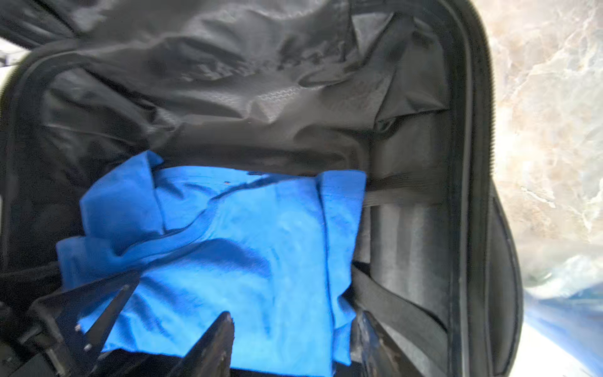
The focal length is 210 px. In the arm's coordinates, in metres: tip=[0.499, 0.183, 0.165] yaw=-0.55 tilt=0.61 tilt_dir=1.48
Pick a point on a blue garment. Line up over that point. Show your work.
Blue garment: at (237, 241)
Where the gripper would land: (314, 281)
Offset right in the picture ≈ -0.077 m
Offset up in the picture ≈ 0.023 m
Picture right, in the arm's axes = (cos(yaw), sin(yaw)) = (cos(-0.55), sin(-0.55)) = (0.853, -0.523)
Picture up, in the arm's axes = (-sin(yaw), cos(yaw)) = (0.523, 0.853)
Move = offset right × picture right + offset up × picture up = -0.077 × (0.853, -0.523) + 0.023 × (0.523, 0.853) = (-0.054, 0.060) m
New position = tip + move = (0.499, 0.183) + (-0.054, 0.060) = (0.445, 0.243) m
Distance to move = √((-0.054)² + 0.060²) = 0.081 m
Lined up to begin with (within 0.02 m)? 0.081 ≥ 0.02, so no
